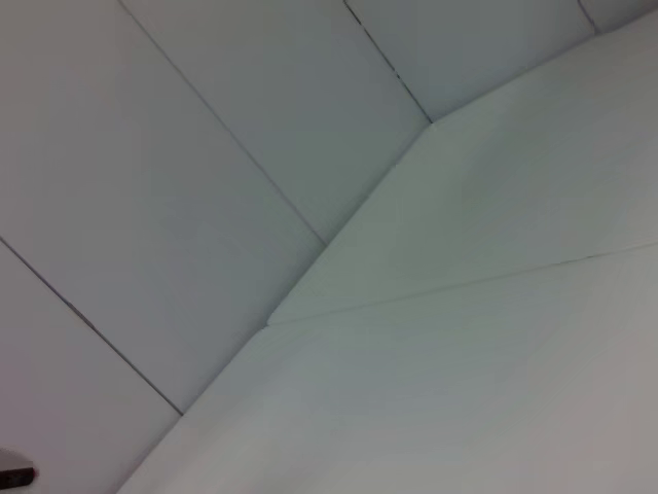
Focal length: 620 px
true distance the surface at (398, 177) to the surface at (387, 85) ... 224mm
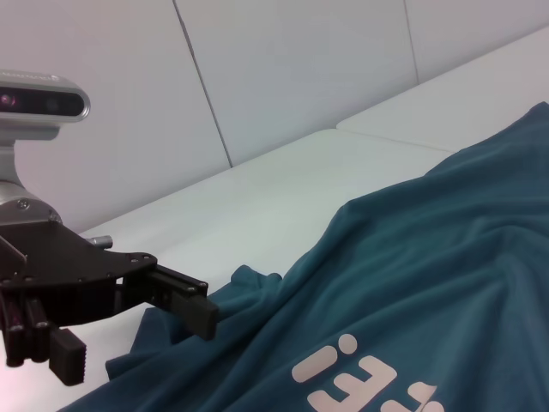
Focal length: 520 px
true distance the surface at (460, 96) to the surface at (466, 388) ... 612mm
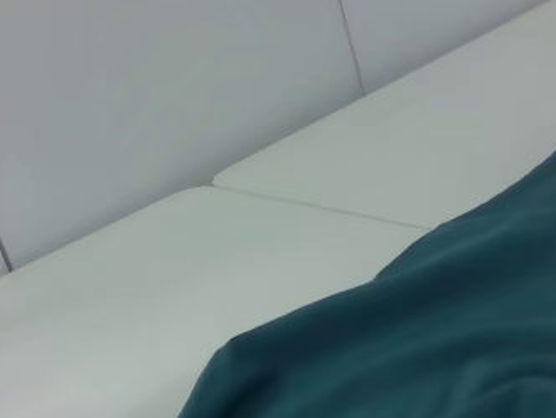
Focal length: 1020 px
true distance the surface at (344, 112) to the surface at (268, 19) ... 112mm
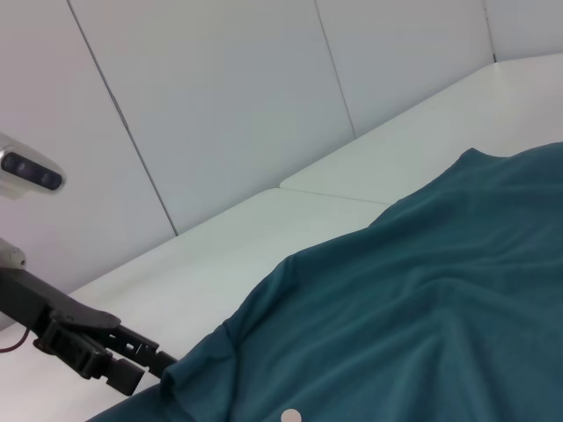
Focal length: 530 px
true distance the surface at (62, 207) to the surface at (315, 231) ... 368mm
